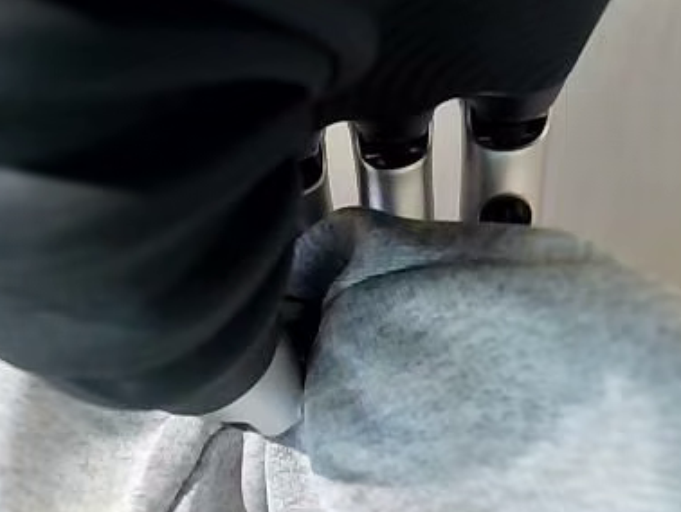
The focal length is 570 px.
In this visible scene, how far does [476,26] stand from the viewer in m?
0.080

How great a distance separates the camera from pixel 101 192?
0.153ft

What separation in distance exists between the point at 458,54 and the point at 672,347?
82mm

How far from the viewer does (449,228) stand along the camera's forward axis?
0.118 metres

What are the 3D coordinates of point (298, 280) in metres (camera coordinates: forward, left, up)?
(0.113, 0.008, -0.005)

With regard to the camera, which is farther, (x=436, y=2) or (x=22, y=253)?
(x=436, y=2)

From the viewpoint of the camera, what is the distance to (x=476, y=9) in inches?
3.05

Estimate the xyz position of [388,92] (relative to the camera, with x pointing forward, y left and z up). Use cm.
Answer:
(9.0, -0.7, 2.4)

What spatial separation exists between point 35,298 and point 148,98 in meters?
0.025

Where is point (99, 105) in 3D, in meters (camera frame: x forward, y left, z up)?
(0.043, 0.018, 0.011)

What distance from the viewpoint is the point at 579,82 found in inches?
11.14

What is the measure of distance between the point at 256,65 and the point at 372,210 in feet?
0.227

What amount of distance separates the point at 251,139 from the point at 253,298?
0.027 m

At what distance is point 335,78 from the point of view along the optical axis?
70 mm

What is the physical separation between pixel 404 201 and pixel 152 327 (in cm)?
7.5

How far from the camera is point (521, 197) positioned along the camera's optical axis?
0.132 meters

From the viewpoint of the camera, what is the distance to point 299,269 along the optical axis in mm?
115

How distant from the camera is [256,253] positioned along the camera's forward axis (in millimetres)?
68

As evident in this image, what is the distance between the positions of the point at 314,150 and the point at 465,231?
0.112 feet
